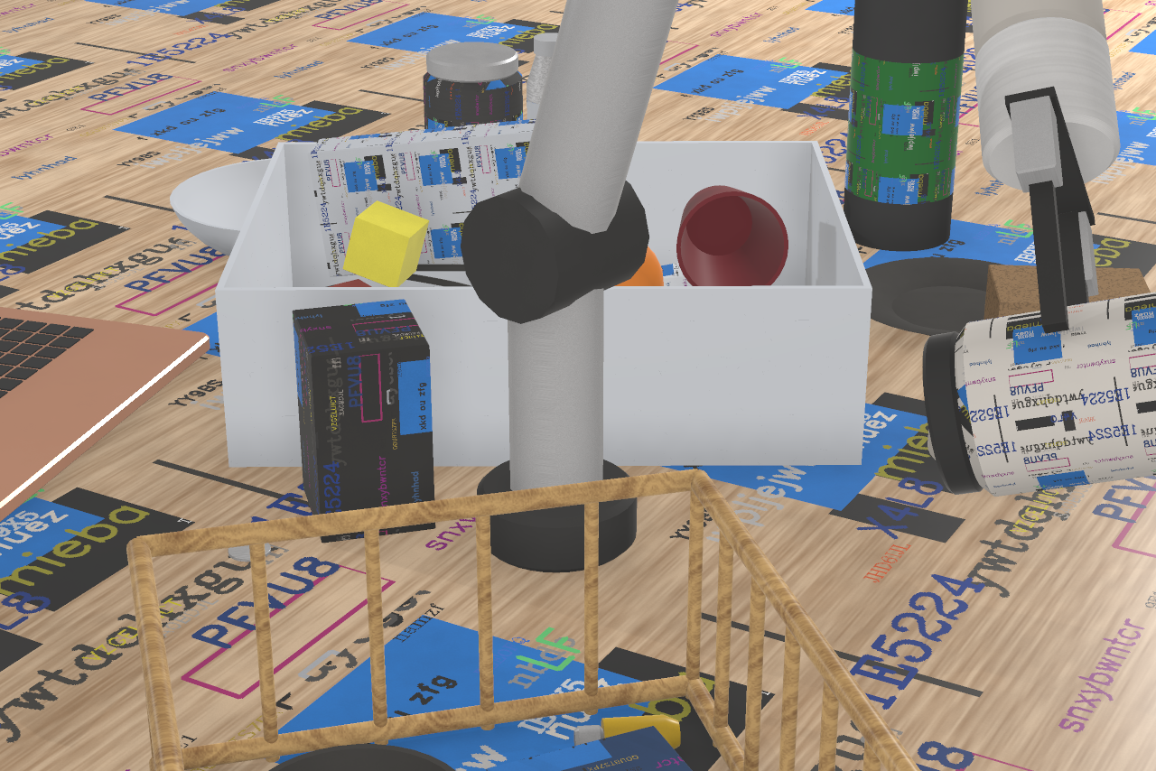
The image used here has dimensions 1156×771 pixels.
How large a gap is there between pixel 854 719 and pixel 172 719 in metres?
0.268

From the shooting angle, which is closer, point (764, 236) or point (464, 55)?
point (764, 236)

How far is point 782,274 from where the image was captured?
155.8 centimetres

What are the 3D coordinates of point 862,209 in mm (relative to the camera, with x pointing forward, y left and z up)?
(1650, -229, 142)

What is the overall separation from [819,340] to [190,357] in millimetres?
455

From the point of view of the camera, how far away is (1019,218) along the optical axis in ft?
5.647

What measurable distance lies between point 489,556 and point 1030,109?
1.083ft

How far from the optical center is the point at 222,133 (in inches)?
76.52

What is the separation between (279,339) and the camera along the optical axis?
125.8 centimetres

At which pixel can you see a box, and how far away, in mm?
[364, 409], 1174 mm

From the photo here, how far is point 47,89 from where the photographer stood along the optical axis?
208.0 cm

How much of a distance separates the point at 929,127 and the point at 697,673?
69.9 centimetres

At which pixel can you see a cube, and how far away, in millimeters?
[386,245], 1398 millimeters

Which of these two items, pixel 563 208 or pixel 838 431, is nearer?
pixel 563 208

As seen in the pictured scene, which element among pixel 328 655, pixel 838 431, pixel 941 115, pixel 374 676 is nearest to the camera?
pixel 374 676

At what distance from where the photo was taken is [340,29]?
230.3 centimetres

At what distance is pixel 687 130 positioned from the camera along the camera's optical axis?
76.77 inches

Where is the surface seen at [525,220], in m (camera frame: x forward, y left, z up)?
(1.088, 0.028, 0.088)

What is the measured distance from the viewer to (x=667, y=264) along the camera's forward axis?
1.495 m
